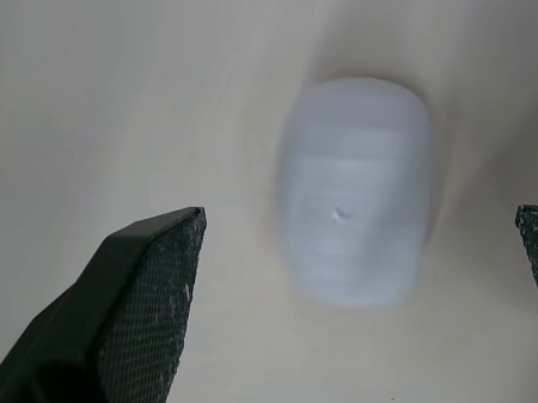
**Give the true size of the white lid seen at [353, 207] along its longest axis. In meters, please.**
0.060 metres or so.

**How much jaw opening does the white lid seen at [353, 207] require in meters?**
0.041 metres wide.

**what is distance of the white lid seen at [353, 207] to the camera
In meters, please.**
0.118 metres, roughly.

